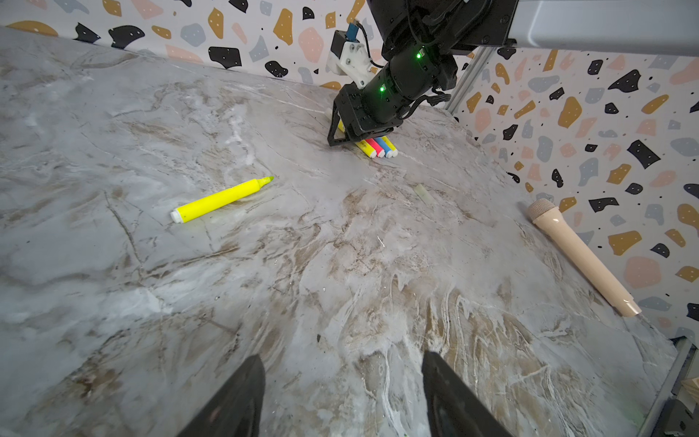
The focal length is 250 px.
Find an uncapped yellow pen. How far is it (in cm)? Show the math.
Position in the image: (221, 199)
Endpoints: (172, 219), (273, 179)
Apparent size = √((273 - 172)² + (219 - 179)²) = 109 px
Actual size ≈ 12.1 cm
Distance from the camera = focal length × actual size / apparent size = 250 × 12.1 / 109 = 27.8 cm
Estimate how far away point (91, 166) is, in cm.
25.7
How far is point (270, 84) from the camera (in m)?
0.483
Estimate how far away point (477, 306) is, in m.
0.328
